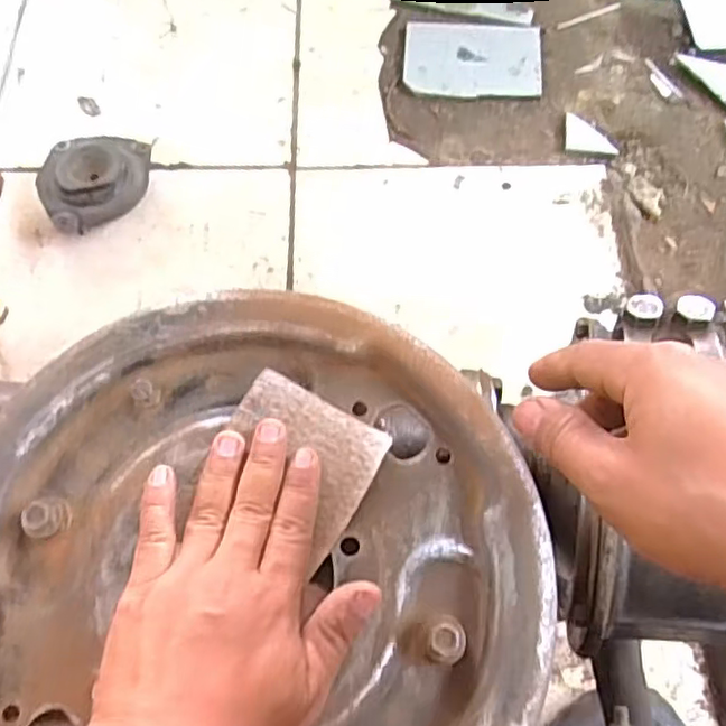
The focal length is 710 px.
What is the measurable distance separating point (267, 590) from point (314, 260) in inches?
22.22

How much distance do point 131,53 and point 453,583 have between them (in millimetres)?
863

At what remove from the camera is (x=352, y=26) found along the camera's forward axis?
96.7 centimetres

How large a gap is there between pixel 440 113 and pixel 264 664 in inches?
30.53

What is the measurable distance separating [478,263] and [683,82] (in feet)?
1.272

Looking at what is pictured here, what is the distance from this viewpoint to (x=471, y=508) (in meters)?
0.364

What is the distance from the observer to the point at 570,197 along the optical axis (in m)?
0.867

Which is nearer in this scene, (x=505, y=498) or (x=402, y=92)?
(x=505, y=498)

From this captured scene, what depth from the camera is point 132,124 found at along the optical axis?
90.8 centimetres

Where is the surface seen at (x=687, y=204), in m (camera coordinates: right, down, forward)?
(0.395, -0.193, 0.869)

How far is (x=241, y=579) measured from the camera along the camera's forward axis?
32.2 centimetres

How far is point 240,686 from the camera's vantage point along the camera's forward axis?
29.3cm

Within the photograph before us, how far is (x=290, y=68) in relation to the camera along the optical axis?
94.1 cm

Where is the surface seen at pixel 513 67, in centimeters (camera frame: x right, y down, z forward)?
(19.7, -38.7, 93.3)

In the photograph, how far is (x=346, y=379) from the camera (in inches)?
15.24

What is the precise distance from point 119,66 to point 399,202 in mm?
419

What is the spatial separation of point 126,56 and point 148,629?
85.5 cm

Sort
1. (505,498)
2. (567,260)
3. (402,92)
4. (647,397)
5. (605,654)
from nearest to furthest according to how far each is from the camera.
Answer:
(647,397), (505,498), (605,654), (567,260), (402,92)

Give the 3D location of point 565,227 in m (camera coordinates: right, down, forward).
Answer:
(0.242, -0.162, 0.854)

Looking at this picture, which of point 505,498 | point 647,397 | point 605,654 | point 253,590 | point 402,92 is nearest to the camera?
point 647,397

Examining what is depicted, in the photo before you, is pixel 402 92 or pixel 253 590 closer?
pixel 253 590

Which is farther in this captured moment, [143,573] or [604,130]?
[604,130]

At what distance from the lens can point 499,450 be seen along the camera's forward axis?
0.360 m
